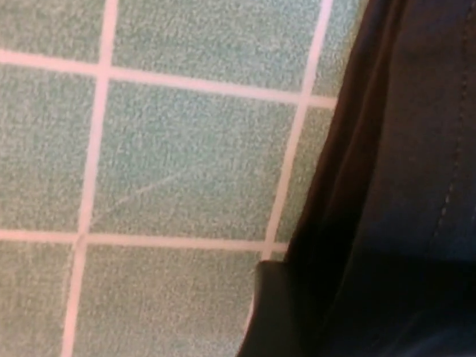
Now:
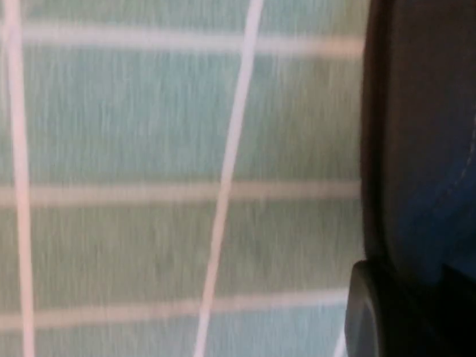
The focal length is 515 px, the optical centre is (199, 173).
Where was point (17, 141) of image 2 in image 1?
[69, 324]
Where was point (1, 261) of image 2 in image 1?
out of view
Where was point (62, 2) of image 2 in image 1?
[124, 216]
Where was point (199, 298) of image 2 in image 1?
out of view
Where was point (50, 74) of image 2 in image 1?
[105, 270]
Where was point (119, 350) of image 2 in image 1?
out of view
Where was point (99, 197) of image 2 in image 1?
out of view
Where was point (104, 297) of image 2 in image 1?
out of view
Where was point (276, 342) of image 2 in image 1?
out of view
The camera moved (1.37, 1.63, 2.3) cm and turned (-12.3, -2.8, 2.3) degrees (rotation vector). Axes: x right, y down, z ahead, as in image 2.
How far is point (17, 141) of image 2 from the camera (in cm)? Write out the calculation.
Match in image 1: (69, 324)
Lens distortion: small
Without the rotation = (69, 324) rotated by (12.3, 2.8, -2.3) degrees = (104, 213)
Parallax in x = 104 - 17 = 87 px
Pixels from centre = 104 - 199 = -95 px
Depth = (focal length · move right - pixels from centre · move ahead) / parallax = (515 · 1.37 - (-95) · 2.3) / 87 = (705.55 - (-218.5)) / 87 = 924.05 / 87 = 10.6 cm
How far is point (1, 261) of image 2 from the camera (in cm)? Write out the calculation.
Match in image 1: out of view, so can't triangulate
Estimated depth ≈ 12.1 cm
